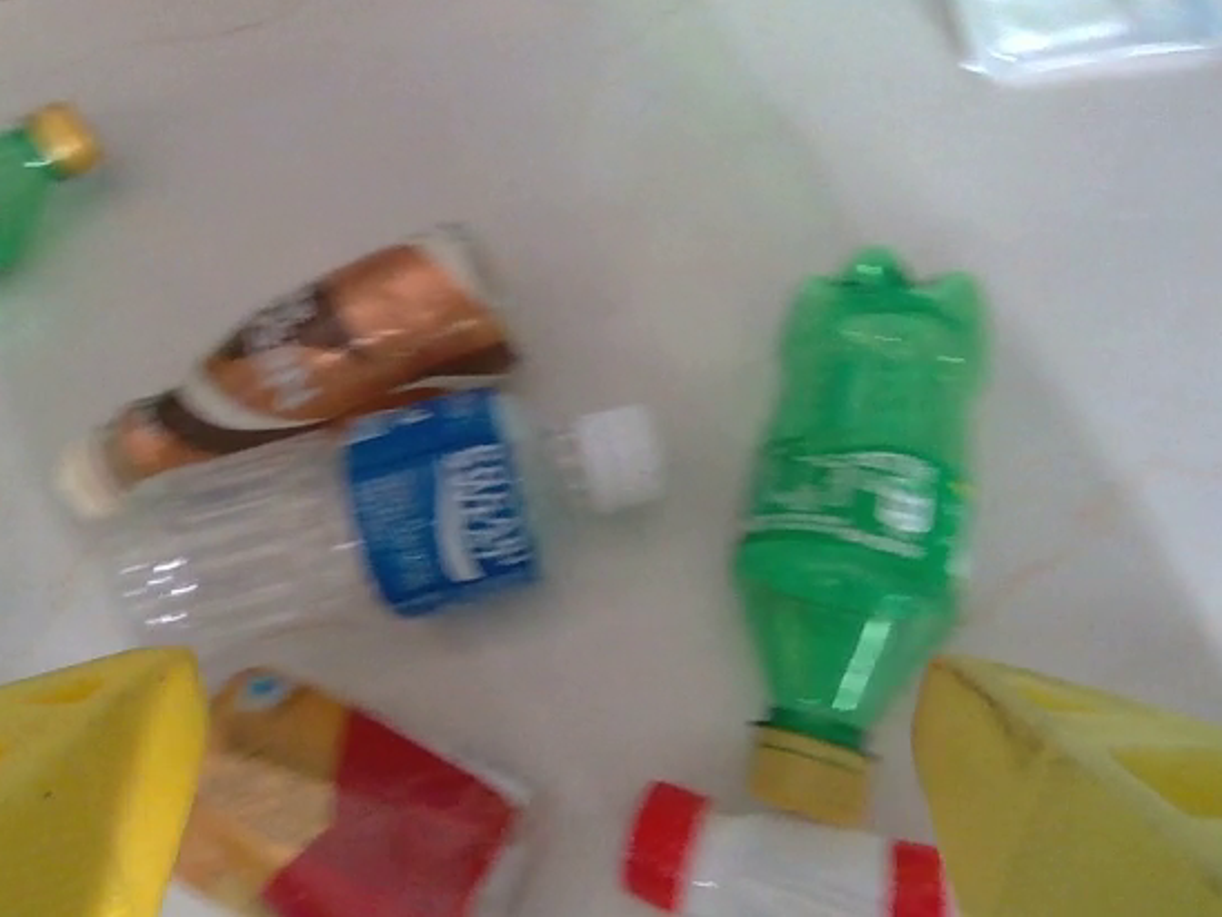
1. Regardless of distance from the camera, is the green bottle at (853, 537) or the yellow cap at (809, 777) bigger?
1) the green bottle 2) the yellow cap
1
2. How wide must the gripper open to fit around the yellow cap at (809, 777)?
1.8 centimeters.
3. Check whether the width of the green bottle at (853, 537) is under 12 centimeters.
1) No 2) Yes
2
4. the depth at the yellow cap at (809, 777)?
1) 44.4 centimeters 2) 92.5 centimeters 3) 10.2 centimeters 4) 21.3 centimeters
4
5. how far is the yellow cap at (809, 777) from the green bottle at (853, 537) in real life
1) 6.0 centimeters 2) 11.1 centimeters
1
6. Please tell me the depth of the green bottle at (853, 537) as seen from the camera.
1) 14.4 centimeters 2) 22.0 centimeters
2
